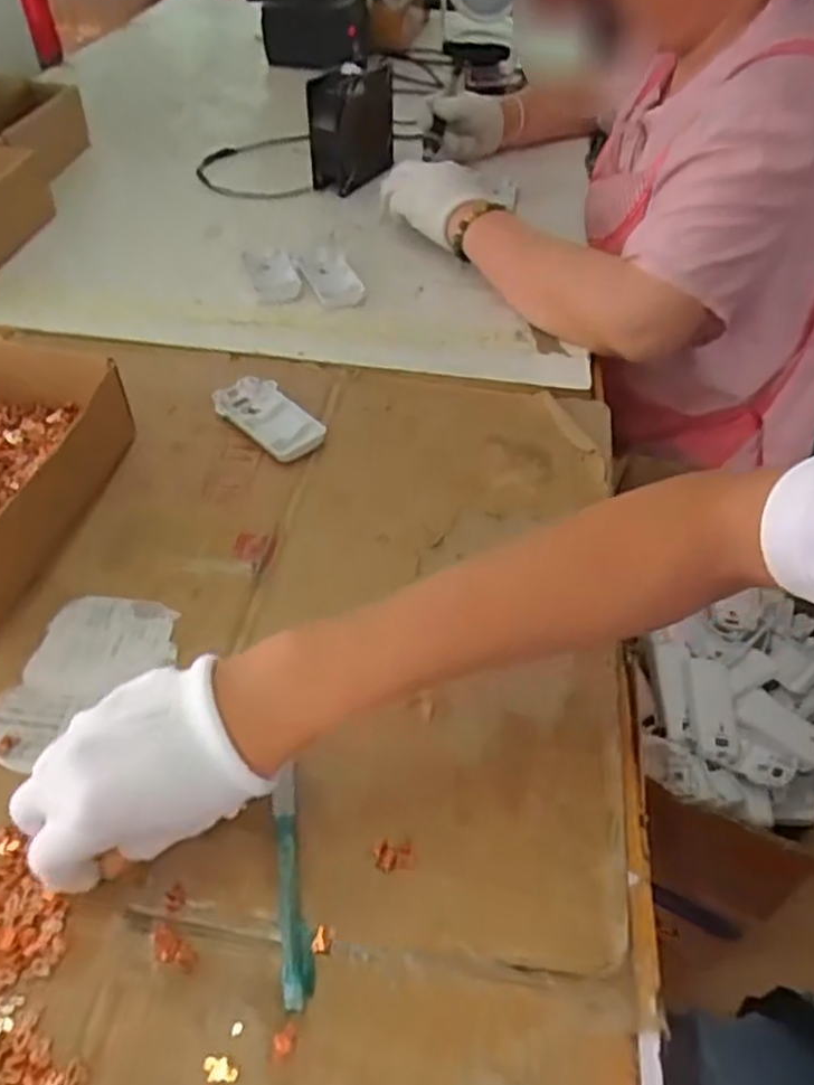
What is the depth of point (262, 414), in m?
0.635
